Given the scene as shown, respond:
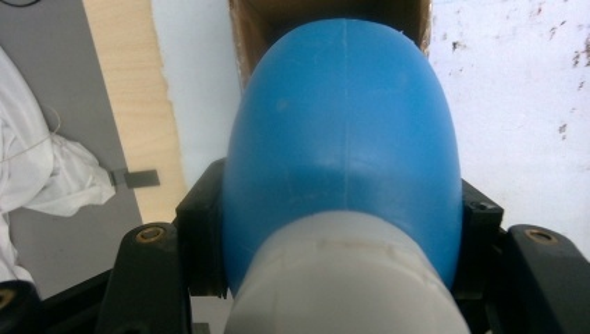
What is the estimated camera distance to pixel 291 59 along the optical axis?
0.260 feet

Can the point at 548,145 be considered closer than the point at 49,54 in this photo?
Yes

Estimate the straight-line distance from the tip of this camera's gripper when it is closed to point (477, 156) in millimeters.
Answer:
283

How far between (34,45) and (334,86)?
128.3 centimetres

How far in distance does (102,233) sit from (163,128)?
3.295ft

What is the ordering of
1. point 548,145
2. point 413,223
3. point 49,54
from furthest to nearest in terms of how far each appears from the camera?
point 49,54
point 548,145
point 413,223

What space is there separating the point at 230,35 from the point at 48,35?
1004mm

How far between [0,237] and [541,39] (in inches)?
63.49

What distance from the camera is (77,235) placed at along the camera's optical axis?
3.736 ft

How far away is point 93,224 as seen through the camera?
1.121 m

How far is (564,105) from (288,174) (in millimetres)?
367

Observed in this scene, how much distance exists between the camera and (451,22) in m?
0.292

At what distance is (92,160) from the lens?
3.436 feet

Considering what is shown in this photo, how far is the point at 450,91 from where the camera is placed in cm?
30.9

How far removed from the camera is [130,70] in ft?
1.120

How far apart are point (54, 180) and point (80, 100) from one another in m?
0.297

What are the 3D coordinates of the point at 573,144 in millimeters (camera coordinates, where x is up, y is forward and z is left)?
(24, 314, -291)

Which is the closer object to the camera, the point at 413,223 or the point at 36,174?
the point at 413,223

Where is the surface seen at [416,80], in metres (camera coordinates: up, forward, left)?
(0.022, 0.077, -0.031)

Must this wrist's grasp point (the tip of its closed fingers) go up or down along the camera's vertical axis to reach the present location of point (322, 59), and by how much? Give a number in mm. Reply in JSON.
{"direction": "up", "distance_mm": 35}

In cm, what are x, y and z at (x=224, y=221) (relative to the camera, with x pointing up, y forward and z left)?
(-1.4, 7.9, 1.8)

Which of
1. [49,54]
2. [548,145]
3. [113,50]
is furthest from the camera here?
[49,54]

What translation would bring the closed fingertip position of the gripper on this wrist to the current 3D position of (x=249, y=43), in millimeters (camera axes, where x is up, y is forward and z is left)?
(78, 58, 36)

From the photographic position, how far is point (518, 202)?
33.5 cm

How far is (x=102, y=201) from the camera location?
3.576 feet

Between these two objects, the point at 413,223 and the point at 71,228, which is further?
the point at 71,228

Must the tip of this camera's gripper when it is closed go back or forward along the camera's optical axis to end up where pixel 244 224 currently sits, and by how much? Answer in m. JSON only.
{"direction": "back", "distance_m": 0.040}
